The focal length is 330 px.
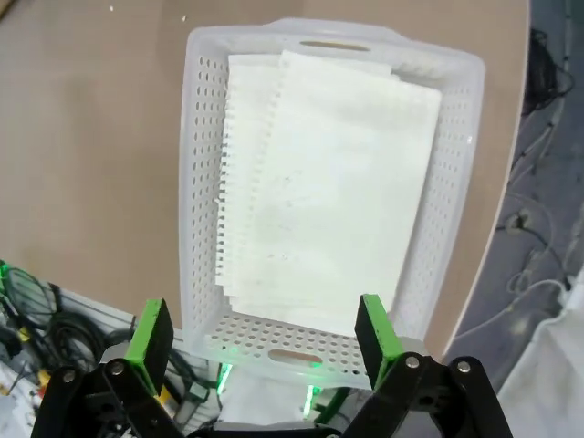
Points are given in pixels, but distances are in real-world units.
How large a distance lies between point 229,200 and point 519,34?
328mm

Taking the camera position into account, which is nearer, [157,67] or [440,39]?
[440,39]

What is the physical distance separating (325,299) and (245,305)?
0.279 ft

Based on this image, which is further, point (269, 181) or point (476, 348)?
point (476, 348)

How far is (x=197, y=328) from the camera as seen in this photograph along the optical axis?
0.300 meters

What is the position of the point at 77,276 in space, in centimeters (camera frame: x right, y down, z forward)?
(-30.1, 7.0, 39.3)

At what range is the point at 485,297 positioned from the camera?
1.200m

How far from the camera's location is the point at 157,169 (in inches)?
12.75

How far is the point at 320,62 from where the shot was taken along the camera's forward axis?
0.815 feet

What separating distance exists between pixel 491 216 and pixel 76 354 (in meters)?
0.877

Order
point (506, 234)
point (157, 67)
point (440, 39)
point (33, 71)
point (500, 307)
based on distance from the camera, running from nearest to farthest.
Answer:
1. point (440, 39)
2. point (157, 67)
3. point (33, 71)
4. point (506, 234)
5. point (500, 307)

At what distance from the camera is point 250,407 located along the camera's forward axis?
46.3cm

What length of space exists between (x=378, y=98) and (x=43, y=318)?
2.849 feet

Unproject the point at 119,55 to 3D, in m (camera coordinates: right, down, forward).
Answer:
(-0.187, -0.186, 0.291)

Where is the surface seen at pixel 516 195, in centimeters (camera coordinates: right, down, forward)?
(85.6, -12.0, 106.5)

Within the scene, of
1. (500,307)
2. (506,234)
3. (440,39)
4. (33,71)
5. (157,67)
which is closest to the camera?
(440,39)

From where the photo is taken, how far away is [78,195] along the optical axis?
352 millimetres

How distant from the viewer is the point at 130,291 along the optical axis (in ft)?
1.247

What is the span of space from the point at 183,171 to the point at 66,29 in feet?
0.940

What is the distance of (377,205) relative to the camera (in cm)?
29.6

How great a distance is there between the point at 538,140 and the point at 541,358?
3.052 feet

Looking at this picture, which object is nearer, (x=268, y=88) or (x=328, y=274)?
(x=268, y=88)

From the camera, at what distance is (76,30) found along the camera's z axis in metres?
0.287
